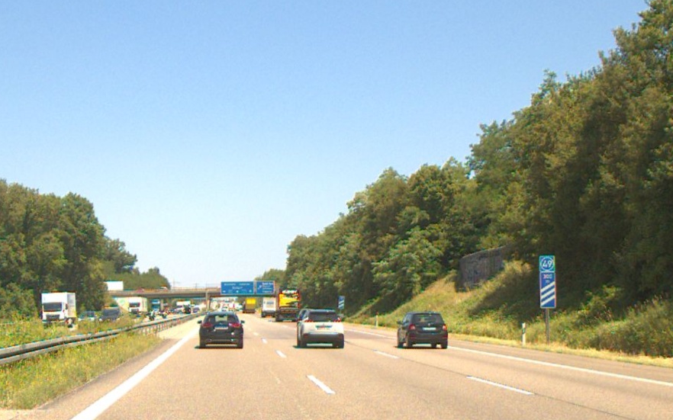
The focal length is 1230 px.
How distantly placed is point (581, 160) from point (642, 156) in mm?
12655

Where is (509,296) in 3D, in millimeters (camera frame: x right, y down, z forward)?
(11066, 5288, 79883)

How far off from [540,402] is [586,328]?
2993 centimetres

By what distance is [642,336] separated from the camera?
145 ft

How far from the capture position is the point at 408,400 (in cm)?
2139

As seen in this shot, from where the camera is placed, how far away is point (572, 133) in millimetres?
75056

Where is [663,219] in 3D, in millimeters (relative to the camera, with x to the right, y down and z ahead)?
(12892, 423, 49729)

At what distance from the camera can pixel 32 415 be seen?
57.1 ft

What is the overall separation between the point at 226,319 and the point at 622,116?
25.2 m

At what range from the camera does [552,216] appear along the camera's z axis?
7042cm

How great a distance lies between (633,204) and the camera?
56.1 meters

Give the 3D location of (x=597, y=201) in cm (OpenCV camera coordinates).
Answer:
(1292, -35, 6250)

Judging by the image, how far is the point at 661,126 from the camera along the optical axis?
5365 centimetres

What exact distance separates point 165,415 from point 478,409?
4852 millimetres

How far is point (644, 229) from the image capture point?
169ft

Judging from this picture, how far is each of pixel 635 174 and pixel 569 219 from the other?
1324 cm

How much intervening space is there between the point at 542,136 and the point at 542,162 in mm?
1526

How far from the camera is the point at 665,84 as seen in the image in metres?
62.2
